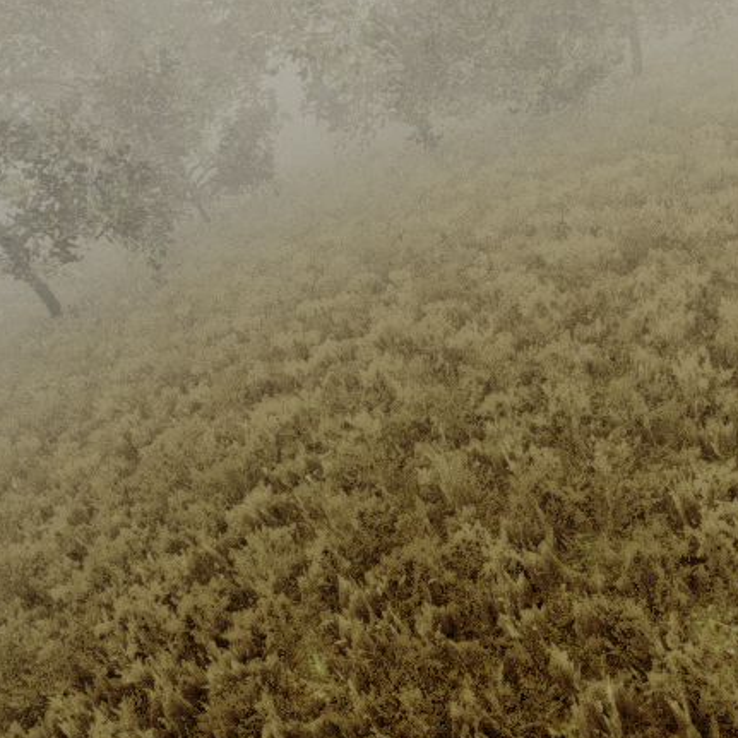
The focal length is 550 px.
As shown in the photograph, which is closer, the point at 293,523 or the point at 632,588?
the point at 632,588

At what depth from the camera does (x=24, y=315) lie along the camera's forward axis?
67.6 feet

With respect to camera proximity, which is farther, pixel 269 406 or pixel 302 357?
pixel 302 357

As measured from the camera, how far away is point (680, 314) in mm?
5751

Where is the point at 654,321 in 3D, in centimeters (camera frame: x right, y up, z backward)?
(309, 55, -606)

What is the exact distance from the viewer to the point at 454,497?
5065 millimetres

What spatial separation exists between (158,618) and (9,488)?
4656mm

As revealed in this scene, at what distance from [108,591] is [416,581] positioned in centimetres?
321

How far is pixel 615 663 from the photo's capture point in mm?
3722

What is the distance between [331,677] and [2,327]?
20859 millimetres

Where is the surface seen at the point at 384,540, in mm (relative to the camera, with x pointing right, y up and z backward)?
(121, -1477, -4999)

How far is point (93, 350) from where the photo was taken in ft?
44.2

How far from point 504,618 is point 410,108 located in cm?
1614

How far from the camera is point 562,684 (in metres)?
3.65

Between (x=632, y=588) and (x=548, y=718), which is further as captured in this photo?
(x=632, y=588)

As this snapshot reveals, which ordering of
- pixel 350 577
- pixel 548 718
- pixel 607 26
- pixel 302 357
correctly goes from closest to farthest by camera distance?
pixel 548 718 → pixel 350 577 → pixel 302 357 → pixel 607 26

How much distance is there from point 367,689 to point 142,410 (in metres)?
6.63

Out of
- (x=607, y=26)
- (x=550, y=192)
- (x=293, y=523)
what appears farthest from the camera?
(x=607, y=26)

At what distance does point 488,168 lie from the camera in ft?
45.5

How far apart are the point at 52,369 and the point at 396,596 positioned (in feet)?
35.1

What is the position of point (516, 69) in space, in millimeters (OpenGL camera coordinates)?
(4131, 8498, -14894)

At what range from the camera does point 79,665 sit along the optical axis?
15.3ft

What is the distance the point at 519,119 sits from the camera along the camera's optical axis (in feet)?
57.8
